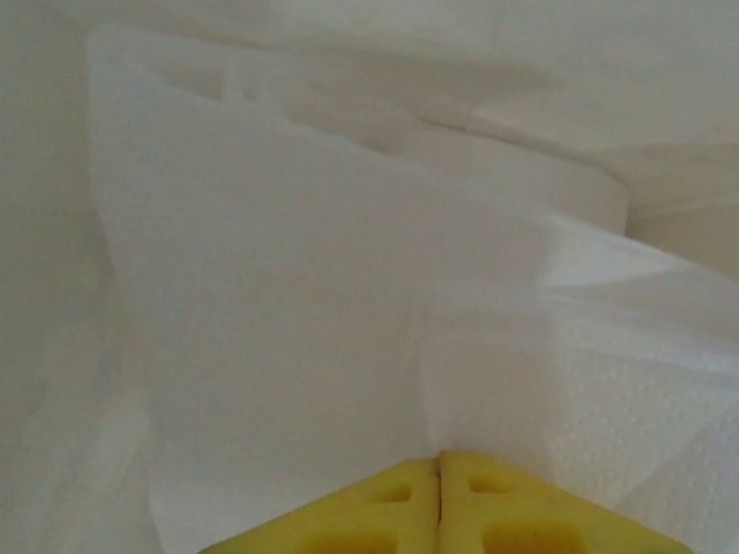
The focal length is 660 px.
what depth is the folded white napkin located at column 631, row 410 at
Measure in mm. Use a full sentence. In camera coordinates, the folded white napkin located at column 631, row 410 has a depth of 87 mm.
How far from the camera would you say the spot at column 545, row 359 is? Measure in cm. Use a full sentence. From the viewpoint of this photo, the spot at column 545, row 359 is 8.7 cm away.
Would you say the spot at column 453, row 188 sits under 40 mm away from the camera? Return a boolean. false
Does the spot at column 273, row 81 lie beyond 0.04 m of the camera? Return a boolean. true
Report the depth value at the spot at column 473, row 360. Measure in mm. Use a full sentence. The distance between the lens and the spot at column 473, row 360 is 90 mm.
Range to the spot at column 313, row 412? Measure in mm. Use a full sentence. The spot at column 313, row 412 lies at roughly 97 mm from the camera.
